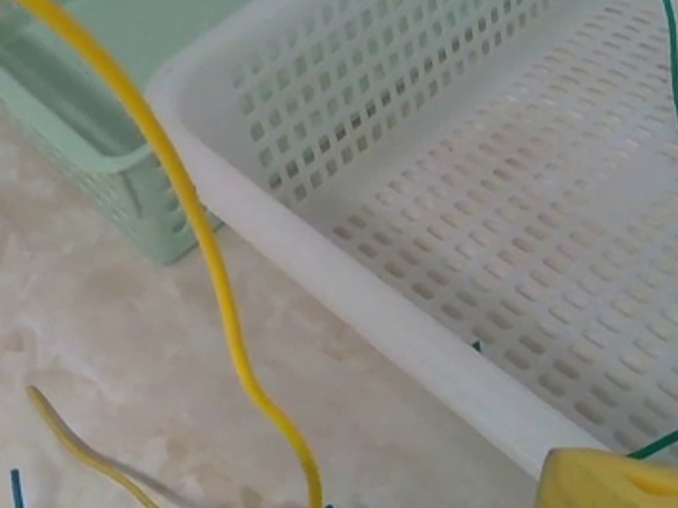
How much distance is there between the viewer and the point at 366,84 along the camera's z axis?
0.35 m

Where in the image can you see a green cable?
(675,52)

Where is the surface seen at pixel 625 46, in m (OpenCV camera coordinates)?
(0.153, -0.112, 0.420)

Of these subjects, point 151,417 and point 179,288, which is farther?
point 179,288

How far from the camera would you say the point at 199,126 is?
282 millimetres

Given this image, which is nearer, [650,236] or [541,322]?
[541,322]

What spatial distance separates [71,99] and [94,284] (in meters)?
0.14

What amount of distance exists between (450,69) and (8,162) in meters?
0.25

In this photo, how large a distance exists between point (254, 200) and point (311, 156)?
113 mm

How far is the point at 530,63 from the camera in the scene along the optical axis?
41.4cm

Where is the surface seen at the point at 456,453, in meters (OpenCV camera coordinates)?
(0.043, 0.074, 0.295)

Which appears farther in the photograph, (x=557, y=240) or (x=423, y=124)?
(x=423, y=124)

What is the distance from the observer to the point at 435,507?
28.3 cm

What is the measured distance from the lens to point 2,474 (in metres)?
0.29

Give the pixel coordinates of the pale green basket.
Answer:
[31, 73]

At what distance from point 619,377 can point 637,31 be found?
0.22 metres

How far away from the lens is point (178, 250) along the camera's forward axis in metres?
0.35

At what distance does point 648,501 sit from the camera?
81mm

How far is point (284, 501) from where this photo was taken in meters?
0.28
